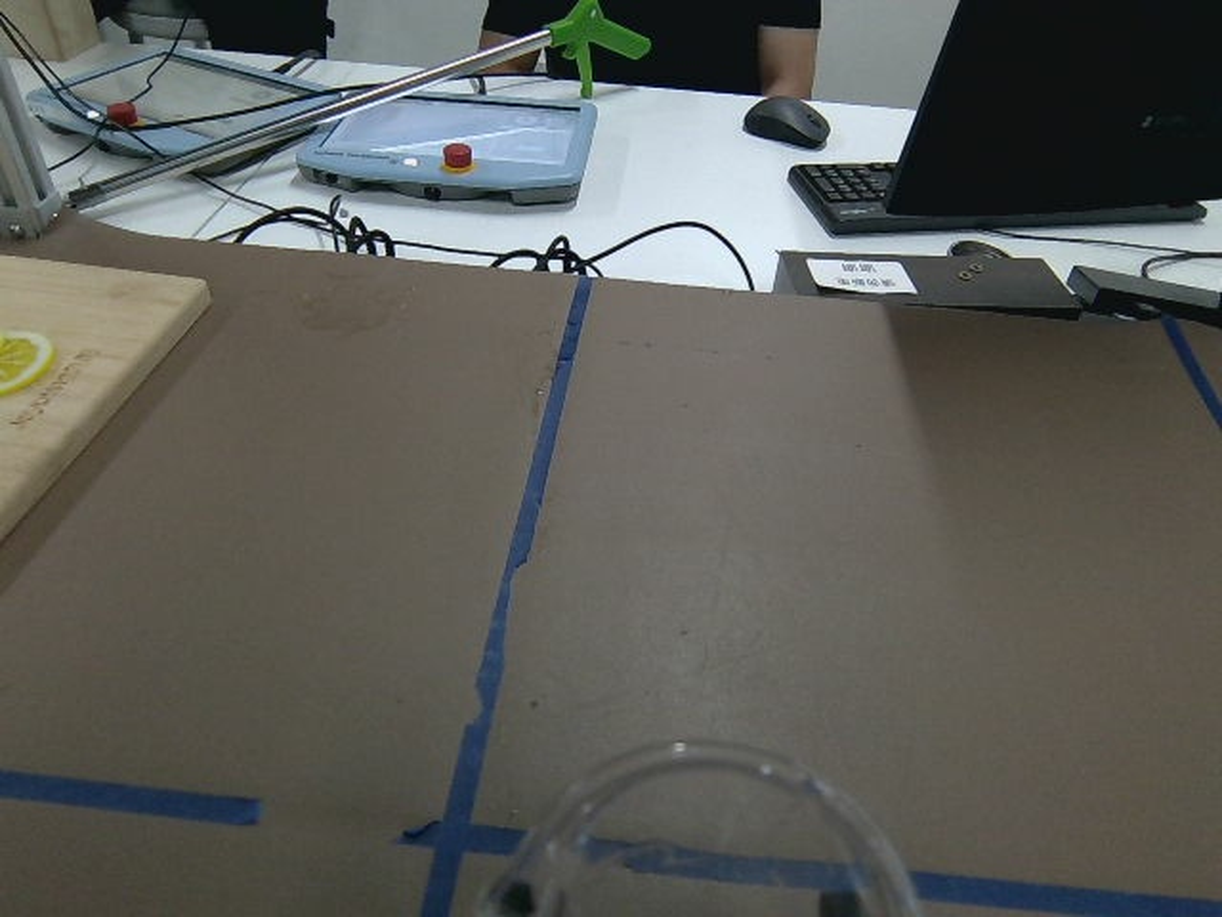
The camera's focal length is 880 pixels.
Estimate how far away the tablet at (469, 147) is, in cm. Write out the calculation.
Physical size ~ 29.8 cm
Edge pixels: (306, 140), (587, 153)
Apparent size = sqrt((587 - 306)**2 + (153 - 140)**2) = 281 px
Depth = focal length * physical size / apparent size = 880 * 29.8 / 281 = 93.3 cm
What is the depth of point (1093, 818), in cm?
33.8
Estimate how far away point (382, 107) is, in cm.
101.5
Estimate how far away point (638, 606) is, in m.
0.40
